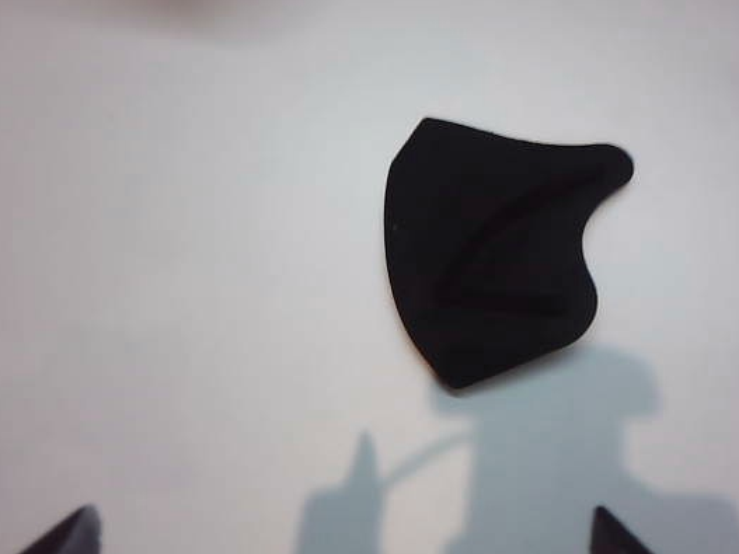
Query: The spot at pixel (24, 55) and the spot at pixel (602, 292): which of them is farther from the lens?
Result: the spot at pixel (24, 55)
Query: The spot at pixel (317, 422) and the spot at pixel (286, 38): which of them is farther from the lens?
Result: the spot at pixel (286, 38)
Query: The spot at pixel (421, 459) and the spot at pixel (45, 80): which of them is farther from the lens?
Result: the spot at pixel (45, 80)
Query: please estimate depth for the spot at pixel (672, 180)
Result: ~11.0 inches
Query: What distance is there between the spot at pixel (24, 55) and the spot at pixel (317, 422)?
Result: ~10.4 inches
Query: What's the 3D distance the spot at pixel (602, 292) to the spot at pixel (45, 80)?
Result: ~12.1 inches
